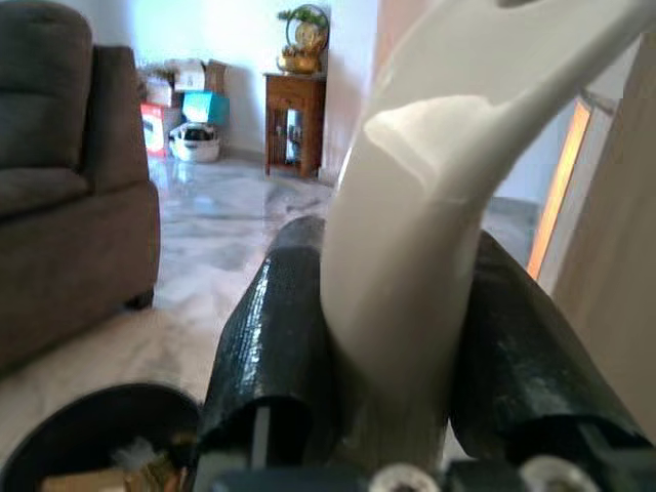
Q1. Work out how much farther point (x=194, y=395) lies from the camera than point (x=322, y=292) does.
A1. 41.5 inches

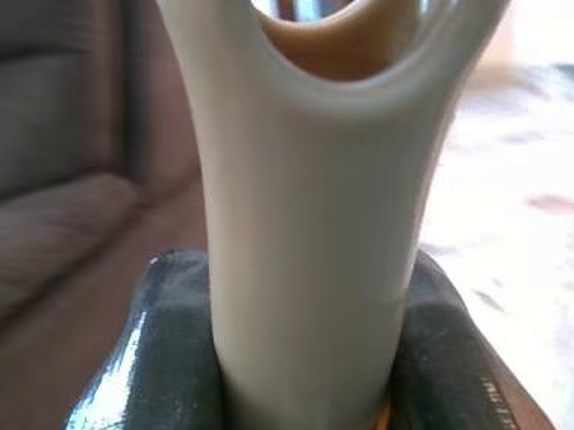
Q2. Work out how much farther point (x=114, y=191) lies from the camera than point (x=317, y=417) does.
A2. 31.6 inches

